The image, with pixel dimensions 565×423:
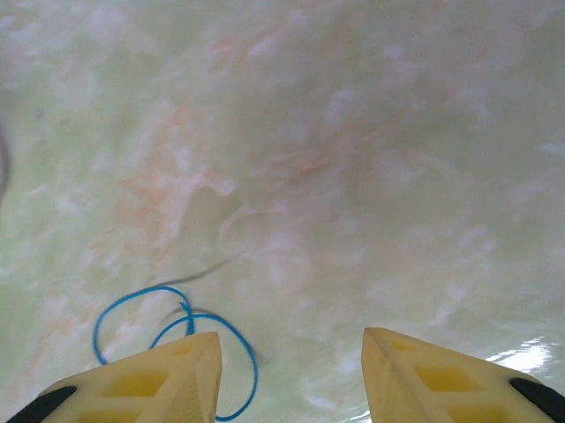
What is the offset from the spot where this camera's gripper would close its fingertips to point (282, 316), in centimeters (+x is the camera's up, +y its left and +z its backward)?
(-1.8, 0.3, -8.4)

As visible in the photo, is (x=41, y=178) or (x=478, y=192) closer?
(x=478, y=192)

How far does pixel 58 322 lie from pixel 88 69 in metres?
0.17

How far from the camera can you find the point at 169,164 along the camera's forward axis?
0.20 metres

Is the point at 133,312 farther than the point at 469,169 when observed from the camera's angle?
Yes

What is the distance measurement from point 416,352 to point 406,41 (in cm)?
14.1

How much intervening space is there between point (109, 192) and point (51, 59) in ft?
0.34

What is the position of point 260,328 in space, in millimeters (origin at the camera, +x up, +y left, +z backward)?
(-61, 13, -181)

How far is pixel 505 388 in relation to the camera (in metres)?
0.06

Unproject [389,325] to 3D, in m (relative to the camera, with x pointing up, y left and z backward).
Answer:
(-0.053, -0.049, -0.161)

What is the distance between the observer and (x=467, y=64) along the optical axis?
0.495 feet

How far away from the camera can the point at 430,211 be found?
156mm

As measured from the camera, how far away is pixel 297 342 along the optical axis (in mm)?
175

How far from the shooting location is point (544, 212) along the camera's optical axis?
14.2 centimetres

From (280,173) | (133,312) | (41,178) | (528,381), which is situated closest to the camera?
(528,381)

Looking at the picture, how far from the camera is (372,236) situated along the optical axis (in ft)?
0.54

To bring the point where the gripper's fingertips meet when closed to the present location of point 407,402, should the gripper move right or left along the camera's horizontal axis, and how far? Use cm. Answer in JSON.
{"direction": "right", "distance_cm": 2.0}

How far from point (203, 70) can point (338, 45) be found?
0.08 meters

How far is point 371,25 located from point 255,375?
18.7 cm

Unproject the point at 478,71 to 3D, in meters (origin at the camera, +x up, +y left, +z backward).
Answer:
(0.062, -0.085, -0.150)

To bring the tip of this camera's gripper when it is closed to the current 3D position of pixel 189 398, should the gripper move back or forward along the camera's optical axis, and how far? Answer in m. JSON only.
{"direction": "back", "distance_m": 0.025}

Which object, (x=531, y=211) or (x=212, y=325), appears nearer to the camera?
(x=531, y=211)

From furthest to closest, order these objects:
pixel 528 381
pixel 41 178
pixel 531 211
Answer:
pixel 41 178 > pixel 531 211 > pixel 528 381

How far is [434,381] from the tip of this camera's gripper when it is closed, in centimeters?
3.6

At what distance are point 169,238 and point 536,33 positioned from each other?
0.664 feet

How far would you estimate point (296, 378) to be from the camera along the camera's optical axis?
17.5cm

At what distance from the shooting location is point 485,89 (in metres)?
0.15
